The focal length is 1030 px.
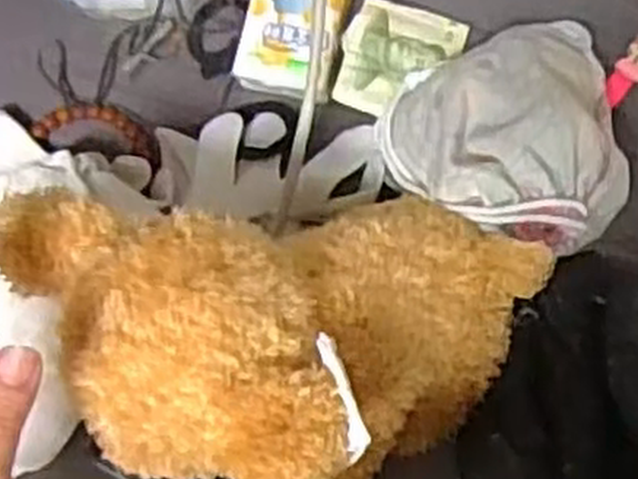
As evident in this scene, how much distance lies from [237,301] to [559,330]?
0.707ft

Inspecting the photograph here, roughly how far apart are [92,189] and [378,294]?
19.3 centimetres

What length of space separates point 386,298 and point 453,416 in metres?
0.105

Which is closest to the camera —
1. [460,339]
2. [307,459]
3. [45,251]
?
[307,459]

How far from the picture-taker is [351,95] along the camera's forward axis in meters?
0.601

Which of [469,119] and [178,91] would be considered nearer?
[469,119]

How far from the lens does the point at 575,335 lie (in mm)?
540

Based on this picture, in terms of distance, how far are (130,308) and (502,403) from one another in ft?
0.744

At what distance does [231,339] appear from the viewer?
39.7 cm

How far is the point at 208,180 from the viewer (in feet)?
1.947

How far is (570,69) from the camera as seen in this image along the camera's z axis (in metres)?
0.547

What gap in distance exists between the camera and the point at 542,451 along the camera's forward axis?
52.1 cm

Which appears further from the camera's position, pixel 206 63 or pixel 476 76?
pixel 206 63

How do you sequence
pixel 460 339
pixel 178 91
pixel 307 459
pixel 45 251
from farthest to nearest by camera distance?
pixel 178 91, pixel 460 339, pixel 45 251, pixel 307 459

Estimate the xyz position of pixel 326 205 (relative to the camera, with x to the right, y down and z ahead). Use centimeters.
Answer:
(0.4, -1.9, 58.0)

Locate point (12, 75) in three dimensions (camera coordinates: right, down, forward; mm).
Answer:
(-182, -98, 650)

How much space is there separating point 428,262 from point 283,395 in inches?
5.22

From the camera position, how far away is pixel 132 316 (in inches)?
15.59

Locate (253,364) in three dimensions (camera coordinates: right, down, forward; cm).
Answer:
(-2.5, 4.8, 40.0)

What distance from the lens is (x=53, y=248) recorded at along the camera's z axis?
1.468 ft

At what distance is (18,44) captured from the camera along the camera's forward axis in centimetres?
65.7

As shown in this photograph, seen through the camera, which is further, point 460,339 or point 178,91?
point 178,91

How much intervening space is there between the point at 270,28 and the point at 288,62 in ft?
0.083
